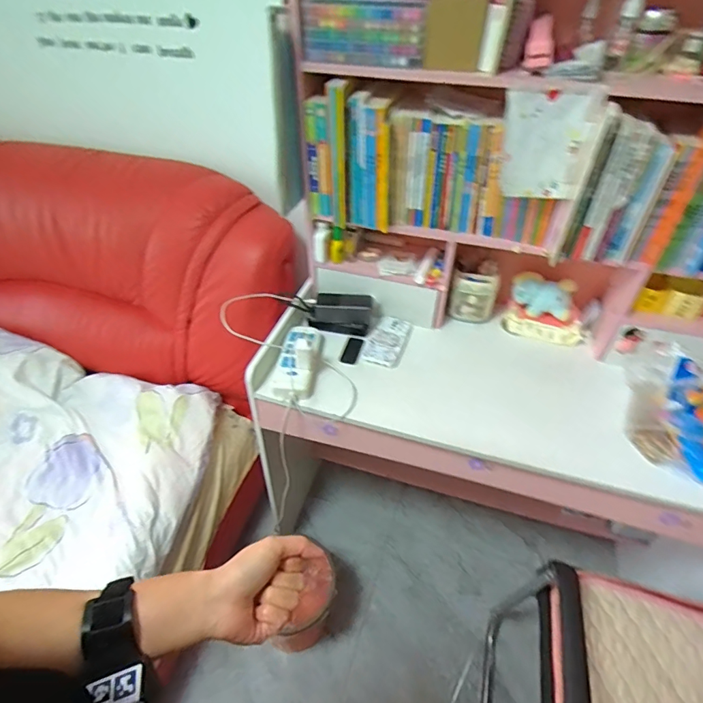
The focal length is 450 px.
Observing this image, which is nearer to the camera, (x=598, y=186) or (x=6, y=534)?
(x=598, y=186)

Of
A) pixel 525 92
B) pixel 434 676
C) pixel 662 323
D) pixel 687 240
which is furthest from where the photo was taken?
pixel 434 676

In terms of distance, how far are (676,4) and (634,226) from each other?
0.323 meters

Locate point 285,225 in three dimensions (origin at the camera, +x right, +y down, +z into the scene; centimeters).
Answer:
(-15.8, -30.2, 108.1)

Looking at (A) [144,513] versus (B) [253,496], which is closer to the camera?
(A) [144,513]

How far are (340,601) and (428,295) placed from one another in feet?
3.028

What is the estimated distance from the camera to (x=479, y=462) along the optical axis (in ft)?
2.783

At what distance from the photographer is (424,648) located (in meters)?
1.220

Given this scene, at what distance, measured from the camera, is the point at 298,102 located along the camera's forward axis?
0.832 meters

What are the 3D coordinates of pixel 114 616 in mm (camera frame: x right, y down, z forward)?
(-181, 202, 342)

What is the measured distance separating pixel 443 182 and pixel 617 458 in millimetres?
650

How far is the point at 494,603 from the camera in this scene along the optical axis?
1273mm

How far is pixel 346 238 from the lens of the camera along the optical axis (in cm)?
105.0

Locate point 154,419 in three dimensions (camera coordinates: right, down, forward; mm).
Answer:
(-494, 170, 1126)

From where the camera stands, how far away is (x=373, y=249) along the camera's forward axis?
42.51 inches

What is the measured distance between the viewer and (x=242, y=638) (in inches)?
14.90

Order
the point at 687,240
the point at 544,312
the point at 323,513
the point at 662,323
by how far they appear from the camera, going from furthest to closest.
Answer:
the point at 323,513 → the point at 544,312 → the point at 662,323 → the point at 687,240

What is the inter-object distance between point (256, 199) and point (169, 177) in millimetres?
216

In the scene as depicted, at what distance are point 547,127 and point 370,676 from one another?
1.313 m

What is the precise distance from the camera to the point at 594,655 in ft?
2.658

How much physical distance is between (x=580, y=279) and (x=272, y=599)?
991 millimetres

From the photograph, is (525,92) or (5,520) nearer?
(525,92)

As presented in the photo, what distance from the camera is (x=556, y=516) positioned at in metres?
1.326
